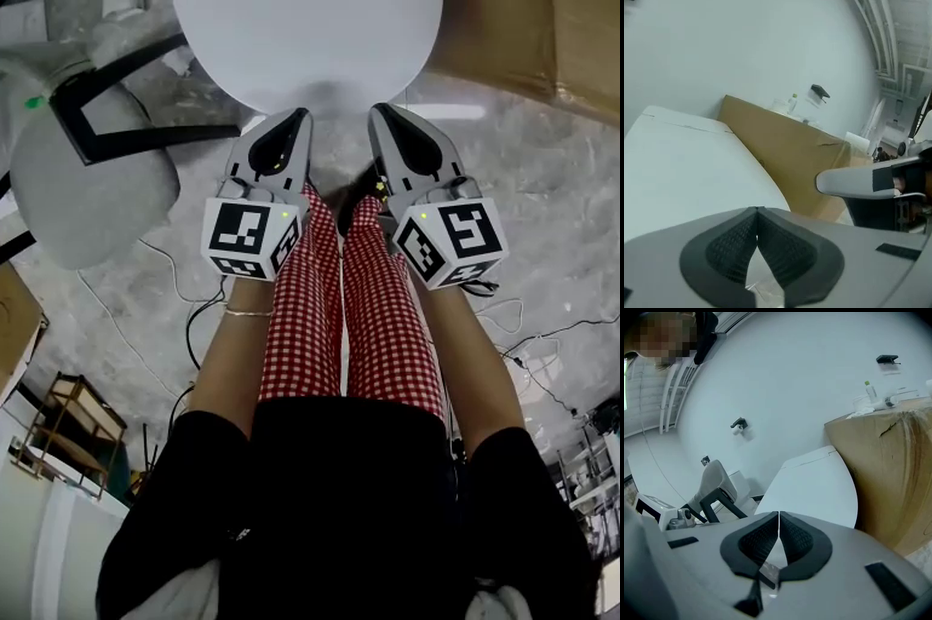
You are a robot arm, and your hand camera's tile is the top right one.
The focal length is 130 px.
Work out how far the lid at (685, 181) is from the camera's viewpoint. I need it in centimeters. It's roughly 22 cm from the lens.
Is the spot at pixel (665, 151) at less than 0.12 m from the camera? No
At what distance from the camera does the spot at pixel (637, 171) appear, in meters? Around 0.16 m.
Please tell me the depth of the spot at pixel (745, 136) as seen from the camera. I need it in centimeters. 56 cm.
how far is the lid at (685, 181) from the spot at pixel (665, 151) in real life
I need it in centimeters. It's about 11 cm.
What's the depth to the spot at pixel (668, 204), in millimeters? That's 158 mm.
